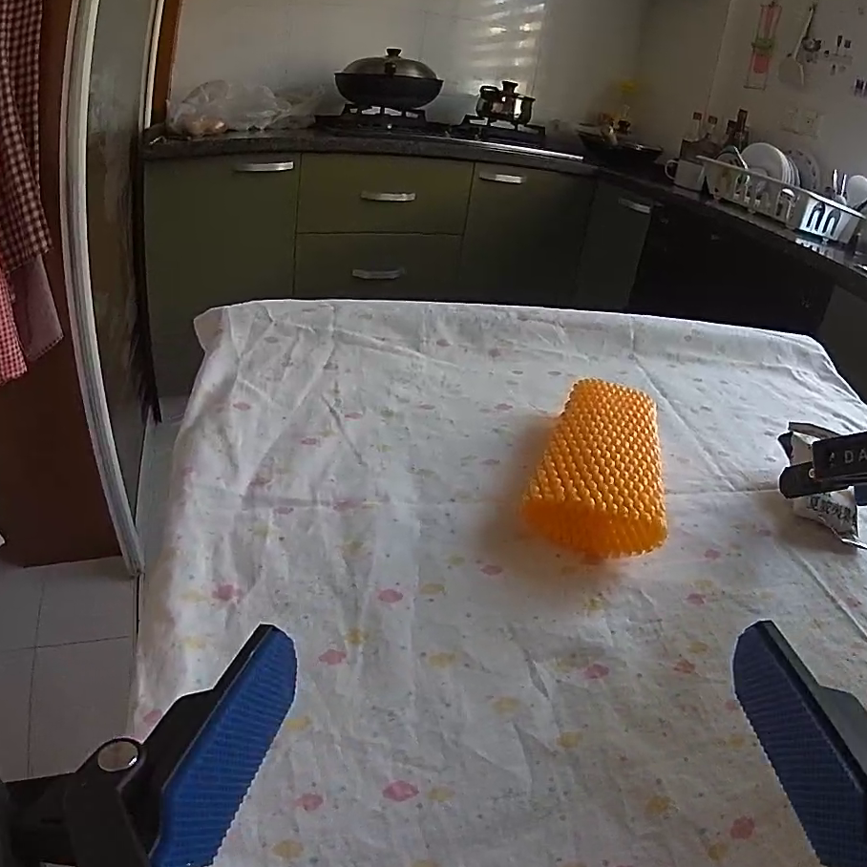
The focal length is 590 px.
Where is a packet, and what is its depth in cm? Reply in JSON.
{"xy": [829, 513], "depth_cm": 32.0}
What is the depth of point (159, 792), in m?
0.060
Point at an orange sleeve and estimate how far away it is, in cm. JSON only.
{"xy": [600, 484], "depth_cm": 27.8}
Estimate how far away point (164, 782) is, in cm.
6.2
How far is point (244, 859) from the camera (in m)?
0.135
